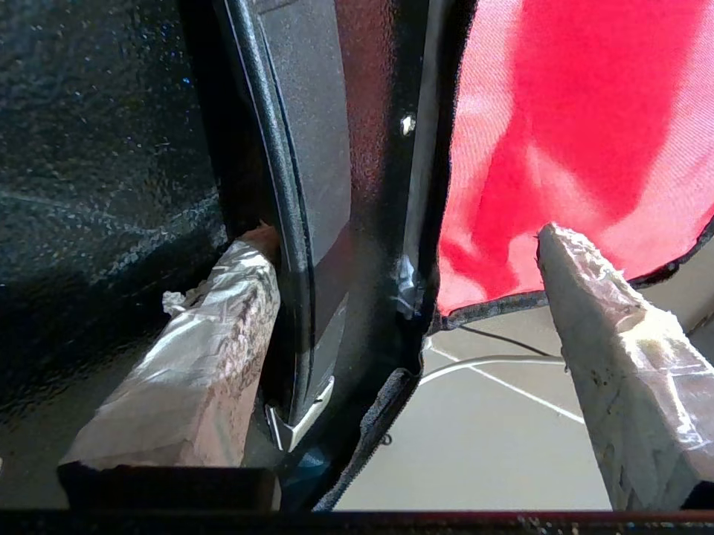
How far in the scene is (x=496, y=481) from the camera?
23.39 inches

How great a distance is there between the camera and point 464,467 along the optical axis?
611 mm

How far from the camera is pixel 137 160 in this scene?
11.1 cm

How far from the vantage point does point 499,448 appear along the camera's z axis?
0.616 m

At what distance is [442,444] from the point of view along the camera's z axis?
0.633m

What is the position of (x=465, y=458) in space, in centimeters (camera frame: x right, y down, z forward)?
(14.1, 24.9, 61.8)

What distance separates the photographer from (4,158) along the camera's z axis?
87 mm

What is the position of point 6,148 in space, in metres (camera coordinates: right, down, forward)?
(-0.064, -0.022, 0.087)

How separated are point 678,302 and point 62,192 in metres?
0.464

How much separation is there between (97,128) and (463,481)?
0.614 meters

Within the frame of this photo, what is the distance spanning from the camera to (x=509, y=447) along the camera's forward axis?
0.614m

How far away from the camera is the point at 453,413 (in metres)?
0.655

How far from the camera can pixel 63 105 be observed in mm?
93

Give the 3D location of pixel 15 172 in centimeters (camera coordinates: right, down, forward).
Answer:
(-6.4, -1.8, 9.0)
